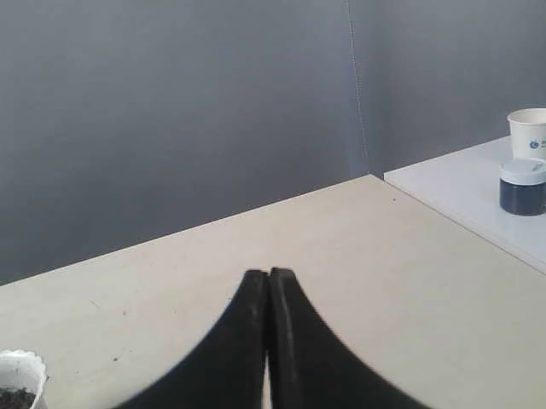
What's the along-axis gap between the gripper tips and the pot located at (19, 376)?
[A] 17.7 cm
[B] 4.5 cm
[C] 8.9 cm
A
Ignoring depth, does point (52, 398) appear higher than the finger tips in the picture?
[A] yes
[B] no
B
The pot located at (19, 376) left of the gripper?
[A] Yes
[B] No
A
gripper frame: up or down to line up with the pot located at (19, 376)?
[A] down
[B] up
A
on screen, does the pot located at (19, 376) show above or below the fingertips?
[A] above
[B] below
B
